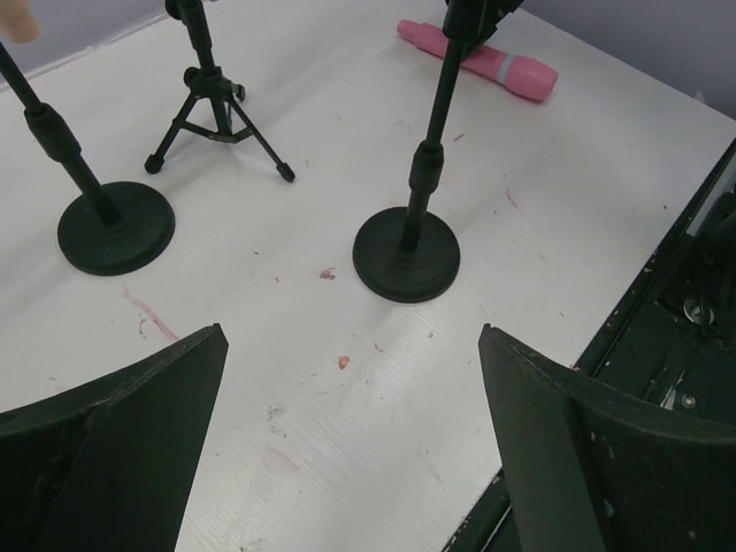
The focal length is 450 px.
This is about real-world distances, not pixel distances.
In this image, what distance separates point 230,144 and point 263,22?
0.820 ft

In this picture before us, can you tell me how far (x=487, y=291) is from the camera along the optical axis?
454mm

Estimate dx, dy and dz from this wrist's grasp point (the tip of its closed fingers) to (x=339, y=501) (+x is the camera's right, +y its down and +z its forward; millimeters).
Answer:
(-18, 155, 203)

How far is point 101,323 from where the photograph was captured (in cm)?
41.1

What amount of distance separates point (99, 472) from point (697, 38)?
829 mm

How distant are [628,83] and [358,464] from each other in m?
0.63

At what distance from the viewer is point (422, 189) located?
36.7cm

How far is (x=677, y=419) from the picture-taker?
0.07 m

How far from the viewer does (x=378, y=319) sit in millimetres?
431

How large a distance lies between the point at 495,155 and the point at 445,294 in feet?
0.69

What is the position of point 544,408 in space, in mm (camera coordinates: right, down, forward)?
(37, 27, 95)

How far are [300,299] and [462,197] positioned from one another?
8.65 inches

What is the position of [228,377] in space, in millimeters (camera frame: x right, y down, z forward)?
(-125, 85, 394)

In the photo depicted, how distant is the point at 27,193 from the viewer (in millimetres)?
477

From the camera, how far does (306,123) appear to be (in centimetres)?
55.5

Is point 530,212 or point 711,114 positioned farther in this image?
point 711,114

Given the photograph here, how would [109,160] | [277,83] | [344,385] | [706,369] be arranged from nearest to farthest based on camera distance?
[344,385] → [706,369] → [109,160] → [277,83]

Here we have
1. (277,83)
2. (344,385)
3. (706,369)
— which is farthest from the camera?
(277,83)

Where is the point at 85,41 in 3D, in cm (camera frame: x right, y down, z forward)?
(-38.7, -32.4, 60.3)

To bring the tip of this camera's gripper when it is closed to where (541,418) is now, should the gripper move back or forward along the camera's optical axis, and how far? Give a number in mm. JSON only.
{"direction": "back", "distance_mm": 52}

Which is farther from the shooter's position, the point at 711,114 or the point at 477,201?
the point at 711,114

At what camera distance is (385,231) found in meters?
0.47

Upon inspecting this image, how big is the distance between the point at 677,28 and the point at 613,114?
6.77 inches

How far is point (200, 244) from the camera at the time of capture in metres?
0.46

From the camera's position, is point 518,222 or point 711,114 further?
point 711,114

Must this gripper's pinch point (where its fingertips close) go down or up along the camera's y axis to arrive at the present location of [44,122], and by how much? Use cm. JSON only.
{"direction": "up", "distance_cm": 13.8}

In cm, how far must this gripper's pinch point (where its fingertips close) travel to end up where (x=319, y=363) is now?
26.6
